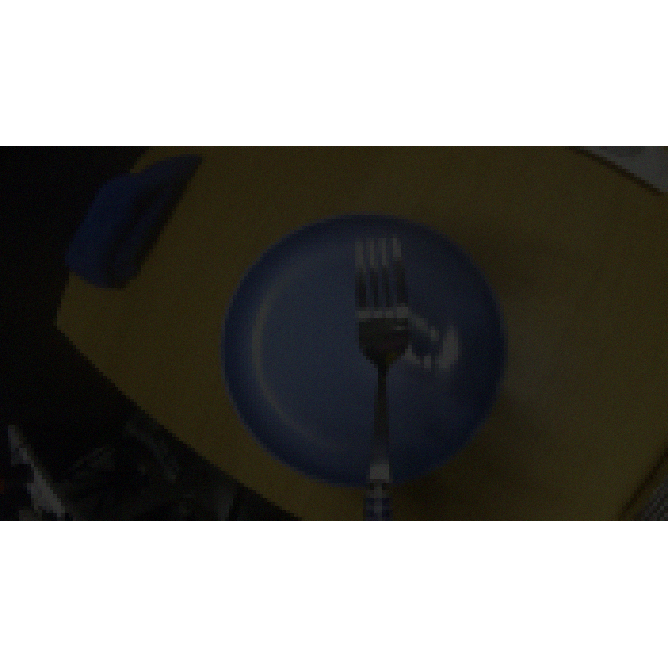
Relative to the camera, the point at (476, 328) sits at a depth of 20 centimetres.
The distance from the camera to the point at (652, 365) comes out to 16 centimetres.
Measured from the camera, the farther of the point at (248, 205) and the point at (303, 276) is the point at (248, 205).
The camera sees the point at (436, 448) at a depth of 19 centimetres.
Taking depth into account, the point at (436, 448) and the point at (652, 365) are 18 centimetres apart.
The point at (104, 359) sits 37 centimetres from the camera.
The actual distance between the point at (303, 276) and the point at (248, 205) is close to 13 centimetres.
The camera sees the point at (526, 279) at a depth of 20 centimetres.
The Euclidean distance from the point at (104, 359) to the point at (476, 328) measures 43 centimetres.
